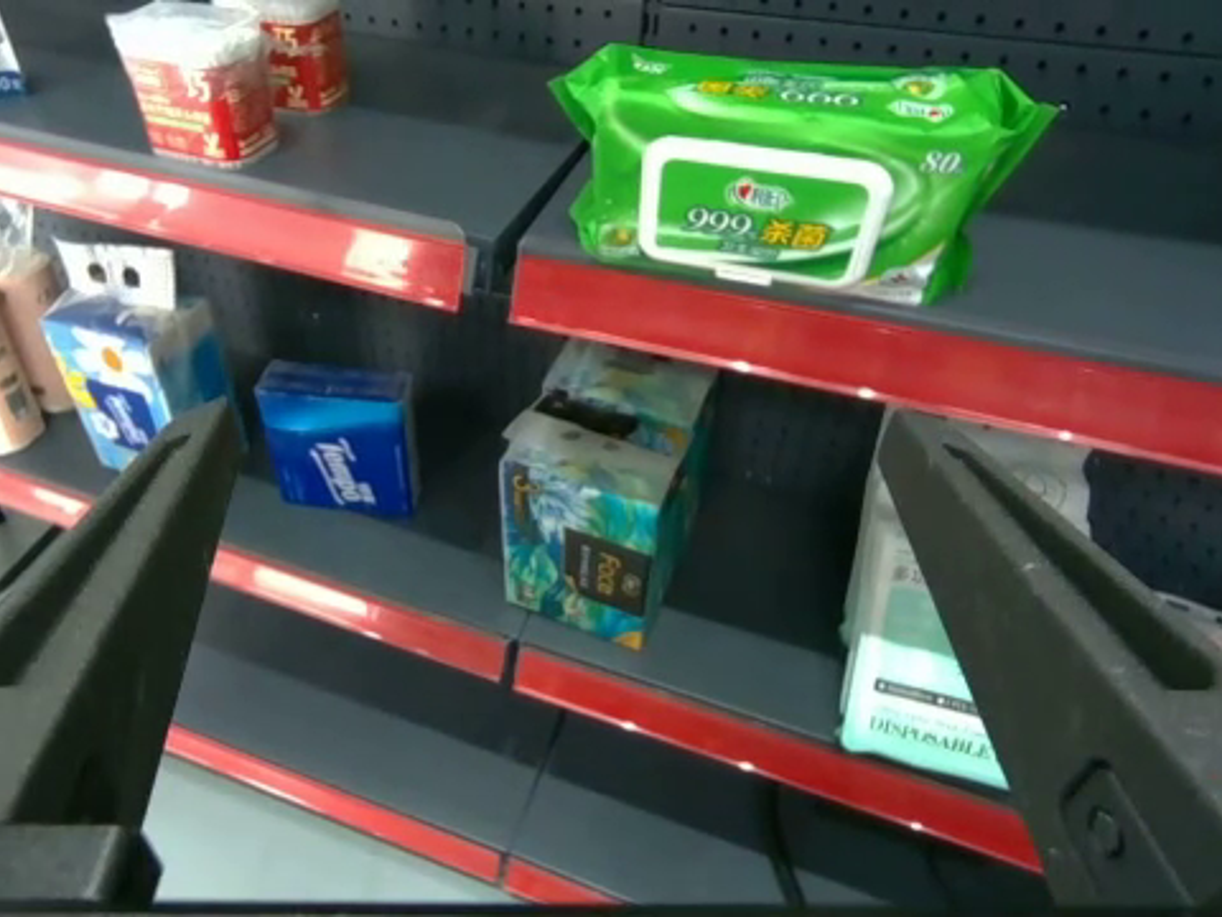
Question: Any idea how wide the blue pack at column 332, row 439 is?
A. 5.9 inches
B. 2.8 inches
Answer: A

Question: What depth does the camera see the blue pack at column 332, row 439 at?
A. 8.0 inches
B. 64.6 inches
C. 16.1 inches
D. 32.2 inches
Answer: D

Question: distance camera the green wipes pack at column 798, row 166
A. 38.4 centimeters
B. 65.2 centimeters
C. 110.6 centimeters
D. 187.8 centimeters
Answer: A

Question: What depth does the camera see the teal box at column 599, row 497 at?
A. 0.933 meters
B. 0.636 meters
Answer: B

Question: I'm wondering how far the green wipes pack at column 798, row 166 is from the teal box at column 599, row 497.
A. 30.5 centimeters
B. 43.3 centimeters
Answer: A

